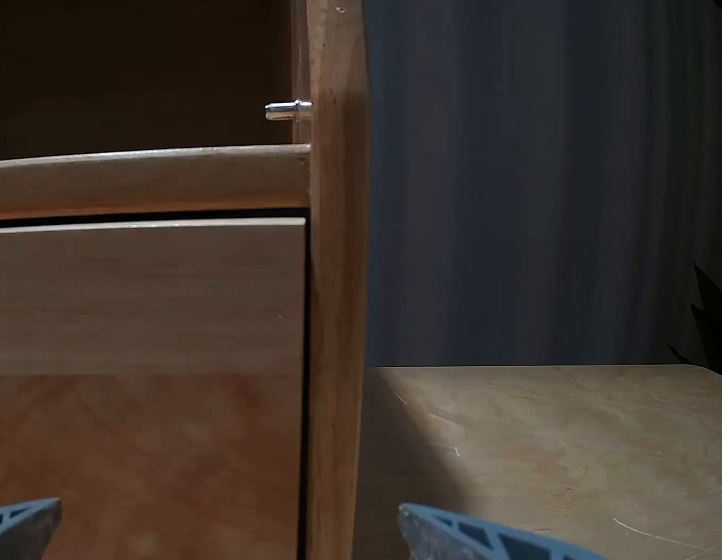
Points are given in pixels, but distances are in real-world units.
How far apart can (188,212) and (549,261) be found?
111.1cm

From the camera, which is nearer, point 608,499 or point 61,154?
point 608,499

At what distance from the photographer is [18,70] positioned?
420 millimetres

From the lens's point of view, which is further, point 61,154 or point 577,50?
point 577,50

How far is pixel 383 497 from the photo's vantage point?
0.276 m

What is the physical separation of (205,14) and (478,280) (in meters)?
0.798

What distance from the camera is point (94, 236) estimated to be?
11.3 cm

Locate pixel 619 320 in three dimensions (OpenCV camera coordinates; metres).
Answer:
(0.571, 0.082, 1.213)

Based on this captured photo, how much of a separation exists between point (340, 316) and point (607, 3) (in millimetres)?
1245

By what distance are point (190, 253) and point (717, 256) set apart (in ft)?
4.685

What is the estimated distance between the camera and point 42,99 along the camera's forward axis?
0.428 m

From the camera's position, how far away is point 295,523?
5.38 inches

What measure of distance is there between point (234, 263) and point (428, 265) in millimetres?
984

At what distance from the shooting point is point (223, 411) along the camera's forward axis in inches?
4.99

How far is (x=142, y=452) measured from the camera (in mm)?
125

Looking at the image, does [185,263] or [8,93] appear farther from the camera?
[8,93]

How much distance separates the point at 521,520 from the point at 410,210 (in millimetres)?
841

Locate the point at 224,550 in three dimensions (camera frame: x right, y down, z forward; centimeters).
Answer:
(-3.6, 7.7, 13.5)

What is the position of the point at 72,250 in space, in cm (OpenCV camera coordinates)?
(-6.7, -0.9, 11.3)

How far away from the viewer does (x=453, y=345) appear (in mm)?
1129

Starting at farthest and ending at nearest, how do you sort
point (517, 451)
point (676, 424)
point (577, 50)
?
point (577, 50), point (676, 424), point (517, 451)

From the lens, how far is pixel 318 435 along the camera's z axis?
0.134 meters

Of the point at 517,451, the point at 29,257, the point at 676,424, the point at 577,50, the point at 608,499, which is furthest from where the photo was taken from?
the point at 577,50
